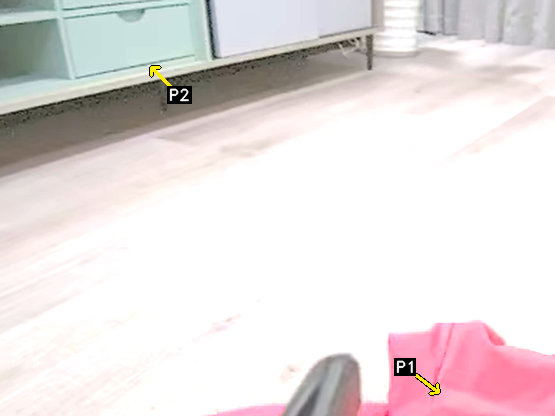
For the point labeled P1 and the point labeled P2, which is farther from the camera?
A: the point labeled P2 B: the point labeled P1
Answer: A
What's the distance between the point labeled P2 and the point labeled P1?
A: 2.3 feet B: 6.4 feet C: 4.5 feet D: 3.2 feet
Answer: B
